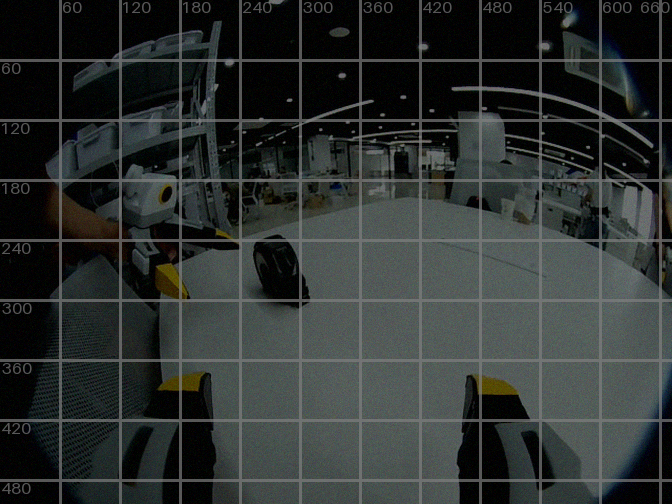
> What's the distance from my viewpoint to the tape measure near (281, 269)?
28.7cm
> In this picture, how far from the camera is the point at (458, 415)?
13.3cm
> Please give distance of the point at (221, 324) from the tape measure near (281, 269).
11.4cm
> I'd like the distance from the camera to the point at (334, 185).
486.2cm
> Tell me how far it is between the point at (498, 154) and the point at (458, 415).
589.8cm
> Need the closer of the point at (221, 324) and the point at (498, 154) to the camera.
The point at (221, 324)
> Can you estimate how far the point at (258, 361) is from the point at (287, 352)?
3.2cm
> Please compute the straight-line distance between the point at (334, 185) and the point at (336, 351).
504.7cm
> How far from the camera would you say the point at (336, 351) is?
21.9cm
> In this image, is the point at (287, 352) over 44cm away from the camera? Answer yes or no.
No
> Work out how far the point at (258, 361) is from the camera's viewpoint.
20.6cm
